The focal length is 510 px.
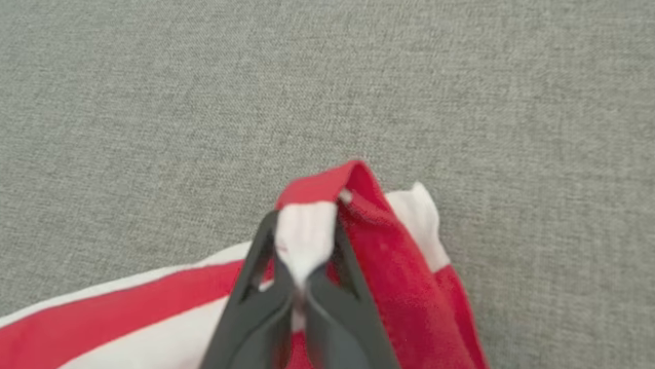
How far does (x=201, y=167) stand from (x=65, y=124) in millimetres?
74

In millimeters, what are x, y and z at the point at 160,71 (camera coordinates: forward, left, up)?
(201, 68, 46)

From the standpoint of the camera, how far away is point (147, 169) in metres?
0.177

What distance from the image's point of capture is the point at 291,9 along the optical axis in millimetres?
197

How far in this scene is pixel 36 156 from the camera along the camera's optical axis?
195 millimetres

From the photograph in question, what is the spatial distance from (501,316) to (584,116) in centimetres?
5.9

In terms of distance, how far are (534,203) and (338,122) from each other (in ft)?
0.204

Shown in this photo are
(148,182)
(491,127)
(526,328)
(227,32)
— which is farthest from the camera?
(227,32)

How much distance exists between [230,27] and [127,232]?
3.62 inches

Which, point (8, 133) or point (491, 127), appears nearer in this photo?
point (491, 127)

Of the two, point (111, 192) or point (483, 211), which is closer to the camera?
point (483, 211)

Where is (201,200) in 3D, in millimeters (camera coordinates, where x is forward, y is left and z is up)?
(163, 41, -6)

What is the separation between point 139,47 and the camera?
212mm

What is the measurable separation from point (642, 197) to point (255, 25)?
143mm

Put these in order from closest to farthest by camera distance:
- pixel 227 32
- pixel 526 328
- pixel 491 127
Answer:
1. pixel 526 328
2. pixel 491 127
3. pixel 227 32

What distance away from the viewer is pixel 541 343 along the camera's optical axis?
0.386 ft

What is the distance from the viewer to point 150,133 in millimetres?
185

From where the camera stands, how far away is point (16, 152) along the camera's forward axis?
0.199 m

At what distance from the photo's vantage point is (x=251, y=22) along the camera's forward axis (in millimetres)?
200

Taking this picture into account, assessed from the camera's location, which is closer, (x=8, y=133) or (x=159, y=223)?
(x=159, y=223)

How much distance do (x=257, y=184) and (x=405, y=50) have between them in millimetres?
66

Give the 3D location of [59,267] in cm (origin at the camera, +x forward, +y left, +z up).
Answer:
(16.5, 9.1, -2.8)

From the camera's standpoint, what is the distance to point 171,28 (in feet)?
0.697
